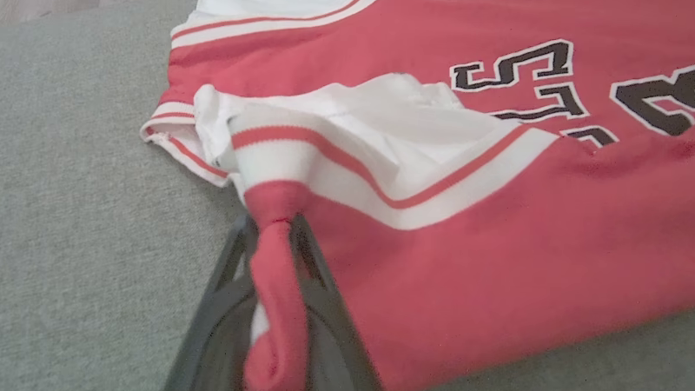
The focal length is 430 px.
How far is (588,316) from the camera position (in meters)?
0.141

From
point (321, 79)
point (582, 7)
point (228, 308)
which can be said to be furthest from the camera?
point (582, 7)

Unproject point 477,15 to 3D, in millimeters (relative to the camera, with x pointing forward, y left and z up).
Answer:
(261, -74, 105)

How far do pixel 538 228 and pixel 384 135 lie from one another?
6.6 centimetres

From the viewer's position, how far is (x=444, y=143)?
7.35 inches

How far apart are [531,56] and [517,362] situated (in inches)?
6.35

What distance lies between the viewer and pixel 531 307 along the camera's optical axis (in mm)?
142

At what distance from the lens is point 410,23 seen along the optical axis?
0.824 feet

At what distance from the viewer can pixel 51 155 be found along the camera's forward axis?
6.94 inches

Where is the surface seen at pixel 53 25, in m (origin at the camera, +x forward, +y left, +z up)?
(0.279, 0.217, 0.128)

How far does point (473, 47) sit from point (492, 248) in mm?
131

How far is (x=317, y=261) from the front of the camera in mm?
88

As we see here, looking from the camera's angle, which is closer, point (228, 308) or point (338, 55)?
point (228, 308)

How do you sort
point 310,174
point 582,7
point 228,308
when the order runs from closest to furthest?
1. point 228,308
2. point 310,174
3. point 582,7

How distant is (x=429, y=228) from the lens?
0.156m

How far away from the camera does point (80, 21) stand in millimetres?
285

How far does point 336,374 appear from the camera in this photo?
0.216ft

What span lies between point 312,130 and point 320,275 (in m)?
0.039

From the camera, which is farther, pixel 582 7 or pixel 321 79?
pixel 582 7

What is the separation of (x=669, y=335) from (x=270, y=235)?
14.1 cm

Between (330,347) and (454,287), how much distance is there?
0.268 feet

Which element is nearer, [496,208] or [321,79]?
[496,208]

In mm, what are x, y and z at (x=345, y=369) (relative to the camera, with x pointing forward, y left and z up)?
(66, 0, -27)
